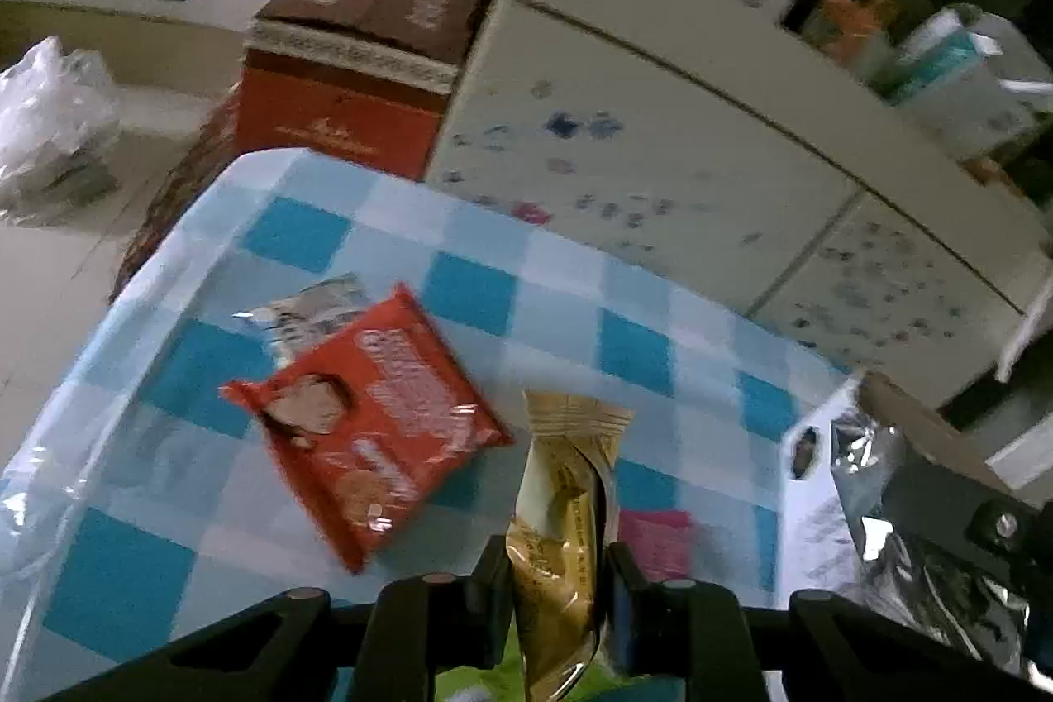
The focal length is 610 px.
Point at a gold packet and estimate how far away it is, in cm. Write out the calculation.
Pixel: (565, 517)
Endpoints: (506, 551), (597, 563)
Apparent span = sqrt((597 - 506)**2 + (563 - 551)**2) = 92 px
Real span ~ 1.9 cm
Distance from the camera = focal length * real span / apparent span = 610 * 1.9 / 92 = 12.6 cm
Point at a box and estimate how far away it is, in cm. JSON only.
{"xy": [354, 58], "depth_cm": 47.3}
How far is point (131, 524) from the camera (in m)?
0.206
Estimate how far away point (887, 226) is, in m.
0.391
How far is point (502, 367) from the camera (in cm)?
33.4
